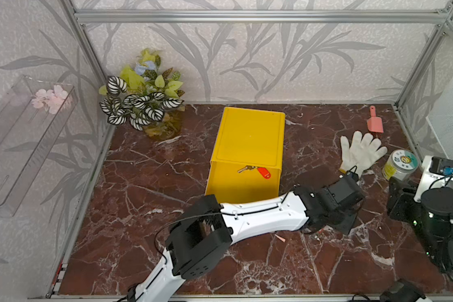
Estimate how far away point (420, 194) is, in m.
0.49
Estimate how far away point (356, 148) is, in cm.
108.5
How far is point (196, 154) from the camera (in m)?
1.08
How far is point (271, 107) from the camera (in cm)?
122.4
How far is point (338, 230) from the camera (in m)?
0.73
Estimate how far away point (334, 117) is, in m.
1.19
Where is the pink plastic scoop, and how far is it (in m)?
(375, 125), 1.132 m
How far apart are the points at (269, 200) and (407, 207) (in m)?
0.26
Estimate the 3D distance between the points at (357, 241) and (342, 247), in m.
0.05
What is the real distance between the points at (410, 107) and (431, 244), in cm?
85.2
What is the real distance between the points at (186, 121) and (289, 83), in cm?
43.6
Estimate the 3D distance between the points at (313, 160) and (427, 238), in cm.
56.7
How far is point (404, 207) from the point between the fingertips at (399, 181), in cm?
10.4
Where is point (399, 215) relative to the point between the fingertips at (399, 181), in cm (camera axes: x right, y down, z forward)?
-4.2, 5.3, -8.1
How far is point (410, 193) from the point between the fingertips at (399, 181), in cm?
10.6
